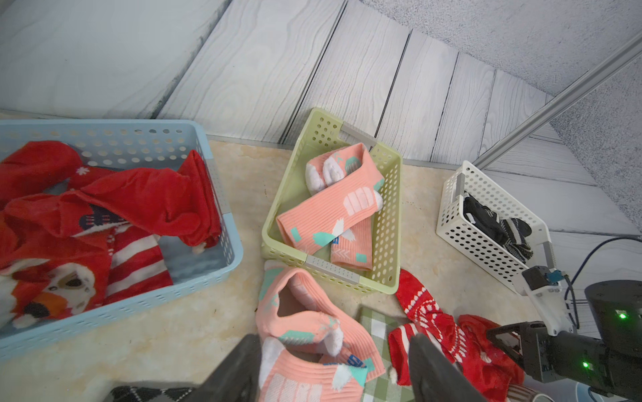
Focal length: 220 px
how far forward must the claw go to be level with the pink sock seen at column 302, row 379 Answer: Something like 78 millimetres.
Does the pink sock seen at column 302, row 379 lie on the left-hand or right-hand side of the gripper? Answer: Left, judging by the image.
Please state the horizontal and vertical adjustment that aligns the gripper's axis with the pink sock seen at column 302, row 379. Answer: You'd move 29 millimetres left and 173 millimetres down.
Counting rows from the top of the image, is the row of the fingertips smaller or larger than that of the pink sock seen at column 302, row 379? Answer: The row number is smaller for the fingertips.
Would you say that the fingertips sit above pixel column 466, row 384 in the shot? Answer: Yes.
